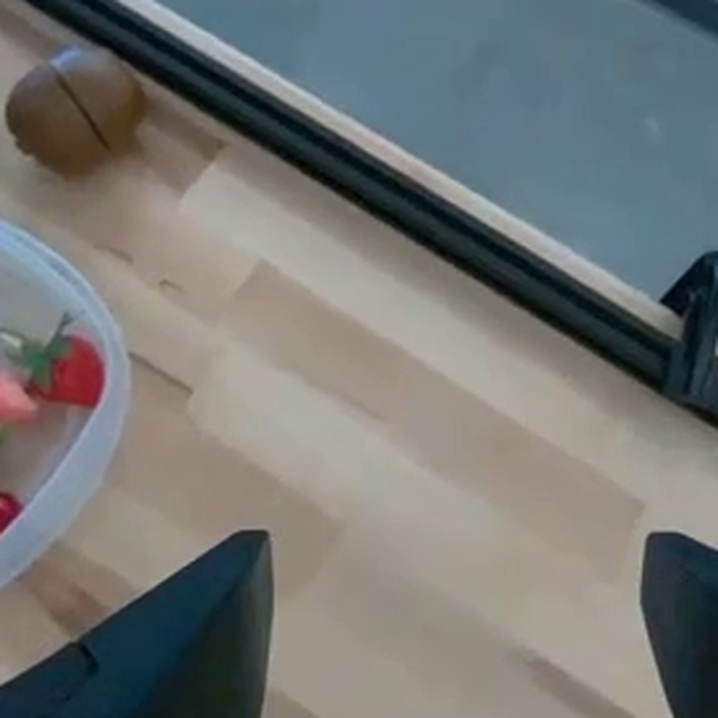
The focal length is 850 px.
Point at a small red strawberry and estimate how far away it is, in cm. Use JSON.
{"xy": [58, 361], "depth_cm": 36.9}
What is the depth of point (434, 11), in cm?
148.0
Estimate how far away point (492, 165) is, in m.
1.38
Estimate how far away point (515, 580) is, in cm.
38.5
